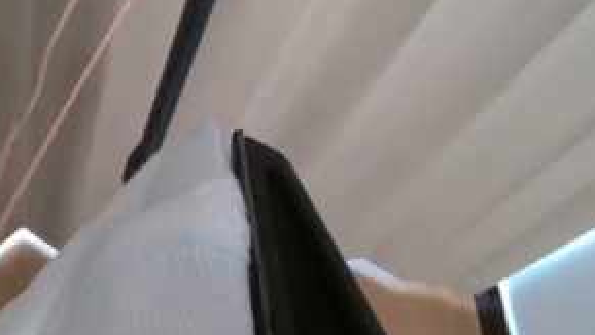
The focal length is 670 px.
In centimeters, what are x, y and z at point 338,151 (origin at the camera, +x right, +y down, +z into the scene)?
(6.7, -2.8, 118.8)

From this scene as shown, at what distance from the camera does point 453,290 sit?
5.736 feet

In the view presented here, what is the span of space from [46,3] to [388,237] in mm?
953

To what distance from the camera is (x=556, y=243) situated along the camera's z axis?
1.500 m

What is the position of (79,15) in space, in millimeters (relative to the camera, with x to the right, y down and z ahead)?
(-270, -190, 800)

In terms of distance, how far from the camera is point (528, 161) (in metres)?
1.266

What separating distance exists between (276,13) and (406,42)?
192 millimetres

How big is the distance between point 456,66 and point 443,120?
0.136m

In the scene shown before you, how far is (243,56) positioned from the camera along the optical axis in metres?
0.942

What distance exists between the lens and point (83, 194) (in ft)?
3.817

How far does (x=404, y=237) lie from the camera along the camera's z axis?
151.5 centimetres

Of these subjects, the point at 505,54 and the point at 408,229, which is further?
the point at 408,229

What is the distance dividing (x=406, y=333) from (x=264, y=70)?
90.2 cm

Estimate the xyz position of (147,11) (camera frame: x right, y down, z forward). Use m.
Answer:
(-0.188, -0.197, 0.823)

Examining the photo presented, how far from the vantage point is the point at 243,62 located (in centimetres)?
95.1

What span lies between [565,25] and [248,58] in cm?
41.7

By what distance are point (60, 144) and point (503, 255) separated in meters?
1.022

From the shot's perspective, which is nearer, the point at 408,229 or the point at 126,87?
the point at 126,87

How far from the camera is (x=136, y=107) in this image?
997 mm

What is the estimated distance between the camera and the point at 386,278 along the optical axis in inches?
67.08
